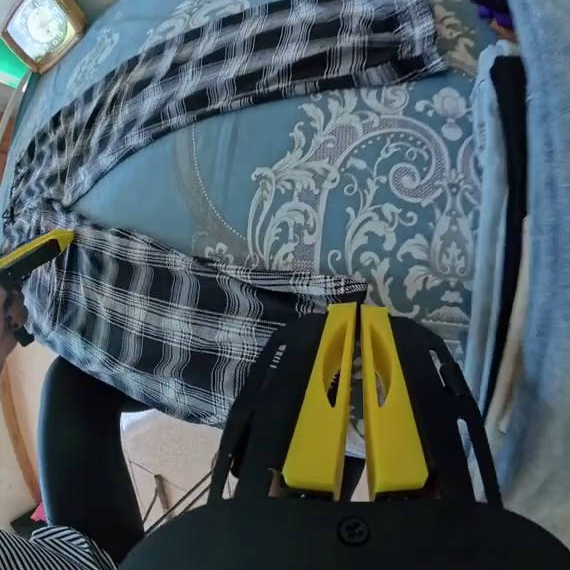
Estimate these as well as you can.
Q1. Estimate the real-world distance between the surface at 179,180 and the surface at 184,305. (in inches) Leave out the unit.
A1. 5.2

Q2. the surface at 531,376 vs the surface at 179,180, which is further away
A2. surface at 179,180

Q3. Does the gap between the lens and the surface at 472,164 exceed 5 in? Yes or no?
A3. yes

